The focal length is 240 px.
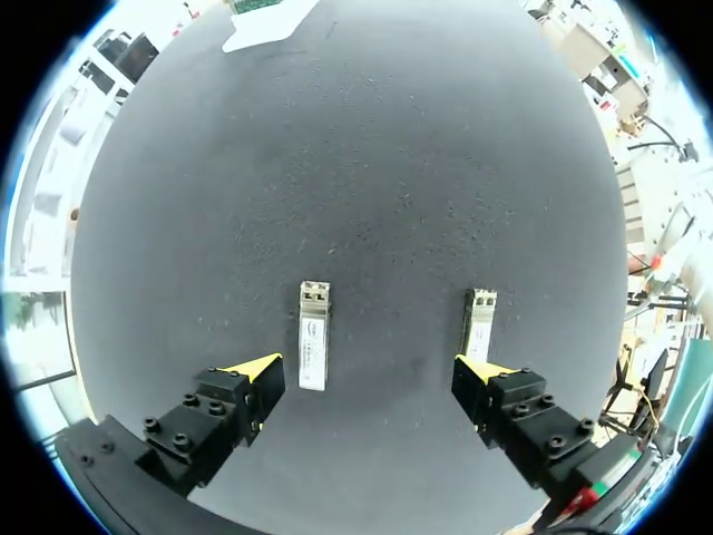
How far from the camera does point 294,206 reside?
4.57 inches

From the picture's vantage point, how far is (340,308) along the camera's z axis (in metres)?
0.113

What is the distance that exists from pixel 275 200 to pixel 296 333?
7.2 centimetres

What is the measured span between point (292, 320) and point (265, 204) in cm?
6.4

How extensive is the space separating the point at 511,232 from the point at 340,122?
0.121 meters

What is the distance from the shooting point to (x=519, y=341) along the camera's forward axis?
11.2 cm

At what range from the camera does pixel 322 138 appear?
11.9 cm

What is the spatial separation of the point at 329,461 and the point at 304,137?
0.640 ft

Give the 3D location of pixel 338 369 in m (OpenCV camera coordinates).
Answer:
(-0.015, 0.049, 0.111)

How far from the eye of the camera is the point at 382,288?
0.374ft

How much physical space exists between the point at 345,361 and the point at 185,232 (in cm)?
12.6

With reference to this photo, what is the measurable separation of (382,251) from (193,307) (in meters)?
0.116

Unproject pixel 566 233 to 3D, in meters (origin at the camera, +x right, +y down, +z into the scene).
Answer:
(0.137, -0.027, 0.117)

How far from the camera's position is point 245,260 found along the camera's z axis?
0.373 feet

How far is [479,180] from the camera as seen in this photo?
0.389ft

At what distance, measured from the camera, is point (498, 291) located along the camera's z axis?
11.4cm

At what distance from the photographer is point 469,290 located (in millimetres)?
114

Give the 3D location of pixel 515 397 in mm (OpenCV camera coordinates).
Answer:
(51, 43, 60)
